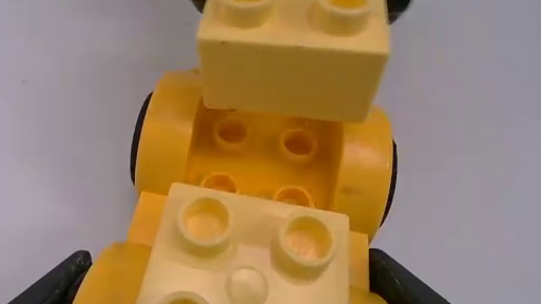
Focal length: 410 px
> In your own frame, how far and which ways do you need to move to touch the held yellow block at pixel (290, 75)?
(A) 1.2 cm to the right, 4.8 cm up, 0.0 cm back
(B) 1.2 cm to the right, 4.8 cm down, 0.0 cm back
(A)
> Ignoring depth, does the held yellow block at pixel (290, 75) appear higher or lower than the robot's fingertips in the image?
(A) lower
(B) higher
(B)
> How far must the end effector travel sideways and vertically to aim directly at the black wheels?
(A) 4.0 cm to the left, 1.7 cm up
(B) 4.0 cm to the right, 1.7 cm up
(B)
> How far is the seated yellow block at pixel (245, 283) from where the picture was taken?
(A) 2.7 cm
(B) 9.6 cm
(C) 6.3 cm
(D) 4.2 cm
(C)
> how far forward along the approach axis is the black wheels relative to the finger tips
1.0 cm
